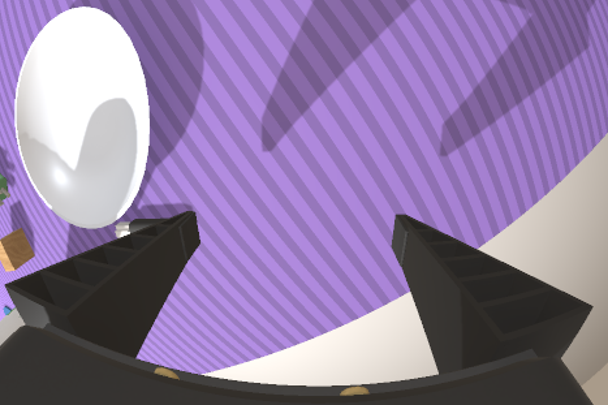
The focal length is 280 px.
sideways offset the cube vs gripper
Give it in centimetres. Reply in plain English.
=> Roughly 29.6 centimeters left for the cube.
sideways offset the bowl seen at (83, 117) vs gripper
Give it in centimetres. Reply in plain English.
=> Roughly 14.9 centimeters left for the bowl seen at (83, 117).
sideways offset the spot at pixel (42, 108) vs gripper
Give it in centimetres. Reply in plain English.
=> Roughly 19.5 centimeters left for the spot at pixel (42, 108).
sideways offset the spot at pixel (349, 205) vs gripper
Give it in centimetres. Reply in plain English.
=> Roughly 3.0 centimeters right for the spot at pixel (349, 205).
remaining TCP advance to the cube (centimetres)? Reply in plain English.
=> About 1.6 centimeters, forward only.
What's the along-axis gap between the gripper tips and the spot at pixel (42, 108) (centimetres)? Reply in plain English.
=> Approx. 3.0 centimeters.
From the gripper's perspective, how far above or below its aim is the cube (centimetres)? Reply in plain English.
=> Around 6.0 centimeters down, I think.
